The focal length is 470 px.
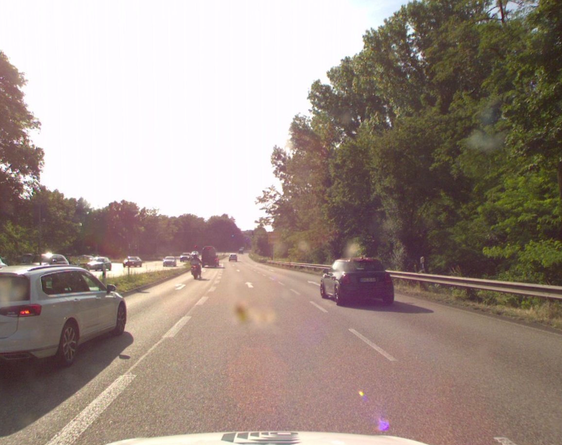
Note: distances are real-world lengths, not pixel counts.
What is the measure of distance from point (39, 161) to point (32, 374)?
4075 centimetres

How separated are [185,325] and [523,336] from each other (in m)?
6.73

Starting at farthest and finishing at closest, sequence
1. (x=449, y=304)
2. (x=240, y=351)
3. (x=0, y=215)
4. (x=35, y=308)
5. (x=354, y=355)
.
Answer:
1. (x=0, y=215)
2. (x=449, y=304)
3. (x=240, y=351)
4. (x=354, y=355)
5. (x=35, y=308)

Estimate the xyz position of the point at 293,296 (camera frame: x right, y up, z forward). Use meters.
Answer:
(0.42, -2.80, 17.77)

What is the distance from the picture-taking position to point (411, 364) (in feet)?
21.2

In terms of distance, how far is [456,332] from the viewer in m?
9.20

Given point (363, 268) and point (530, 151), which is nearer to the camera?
point (530, 151)

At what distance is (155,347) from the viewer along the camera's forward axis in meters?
7.84

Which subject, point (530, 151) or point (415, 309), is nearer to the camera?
point (530, 151)

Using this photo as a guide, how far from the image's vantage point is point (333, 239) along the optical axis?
4303cm

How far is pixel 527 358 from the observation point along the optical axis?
6.84 metres

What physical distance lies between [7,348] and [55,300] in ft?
4.28

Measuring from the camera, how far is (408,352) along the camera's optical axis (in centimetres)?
732

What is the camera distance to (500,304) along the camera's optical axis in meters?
13.5

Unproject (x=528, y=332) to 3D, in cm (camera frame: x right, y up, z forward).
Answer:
(465, -208, 907)

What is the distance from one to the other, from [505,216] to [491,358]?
26482 mm

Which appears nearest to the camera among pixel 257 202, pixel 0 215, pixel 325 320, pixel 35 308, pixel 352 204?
pixel 35 308

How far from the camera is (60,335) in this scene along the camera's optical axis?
631 cm

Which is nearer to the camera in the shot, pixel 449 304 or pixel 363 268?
pixel 363 268

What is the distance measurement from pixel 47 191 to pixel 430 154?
147 feet

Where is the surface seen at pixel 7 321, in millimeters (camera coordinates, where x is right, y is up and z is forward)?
(-3144, -1125, 5150)

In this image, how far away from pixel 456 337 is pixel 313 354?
298 cm

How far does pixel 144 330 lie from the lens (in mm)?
9773
